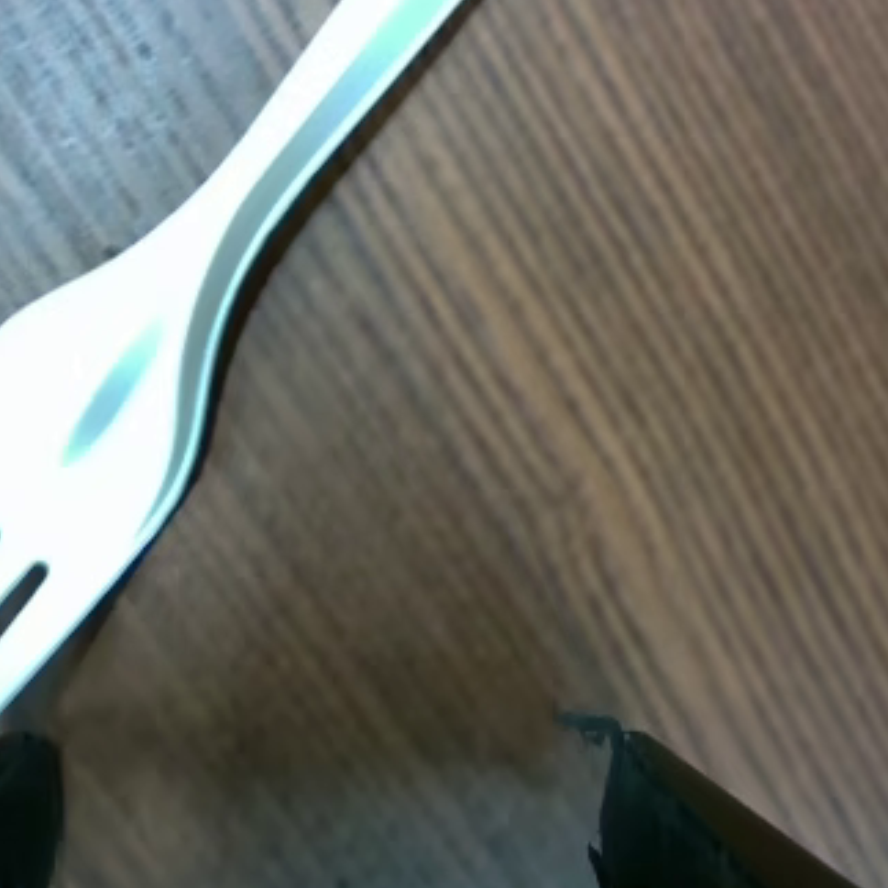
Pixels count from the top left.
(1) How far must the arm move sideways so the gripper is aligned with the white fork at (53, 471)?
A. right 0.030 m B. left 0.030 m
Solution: B
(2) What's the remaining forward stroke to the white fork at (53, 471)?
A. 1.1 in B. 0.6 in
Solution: B
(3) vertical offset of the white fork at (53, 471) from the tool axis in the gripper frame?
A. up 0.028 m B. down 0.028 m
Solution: A
